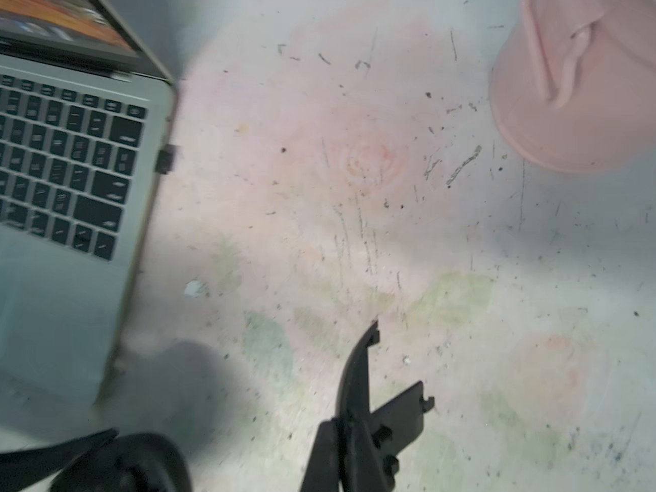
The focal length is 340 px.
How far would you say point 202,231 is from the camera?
0.235m

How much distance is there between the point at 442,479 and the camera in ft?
0.654

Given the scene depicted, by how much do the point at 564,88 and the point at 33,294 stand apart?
349 mm

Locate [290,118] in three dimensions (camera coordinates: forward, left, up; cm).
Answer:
(22.4, 2.4, 7.8)

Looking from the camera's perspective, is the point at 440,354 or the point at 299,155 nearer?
the point at 440,354

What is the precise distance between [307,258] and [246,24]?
156mm

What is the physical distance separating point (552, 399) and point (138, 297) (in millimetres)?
269

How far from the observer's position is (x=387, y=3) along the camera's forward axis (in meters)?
0.213

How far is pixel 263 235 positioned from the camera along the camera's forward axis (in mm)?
226

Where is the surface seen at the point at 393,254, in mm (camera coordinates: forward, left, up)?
(208, -41, -5)

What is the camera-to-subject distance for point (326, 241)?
21.7 cm

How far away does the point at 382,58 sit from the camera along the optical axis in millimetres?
212

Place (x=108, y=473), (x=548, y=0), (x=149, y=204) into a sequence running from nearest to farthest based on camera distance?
(x=548, y=0)
(x=108, y=473)
(x=149, y=204)

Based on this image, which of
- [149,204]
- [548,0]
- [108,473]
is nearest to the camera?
[548,0]

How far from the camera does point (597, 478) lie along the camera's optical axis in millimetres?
183

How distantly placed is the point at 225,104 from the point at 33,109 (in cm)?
15.1

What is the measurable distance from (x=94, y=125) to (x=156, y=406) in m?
0.191

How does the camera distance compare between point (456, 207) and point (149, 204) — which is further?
point (149, 204)

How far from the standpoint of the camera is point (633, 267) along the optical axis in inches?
7.15

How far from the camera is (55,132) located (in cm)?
25.2

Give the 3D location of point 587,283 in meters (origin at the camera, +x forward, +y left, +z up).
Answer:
(0.186, -0.144, -0.019)

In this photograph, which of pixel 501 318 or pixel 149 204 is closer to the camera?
pixel 501 318

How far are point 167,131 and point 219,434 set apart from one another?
0.198 meters
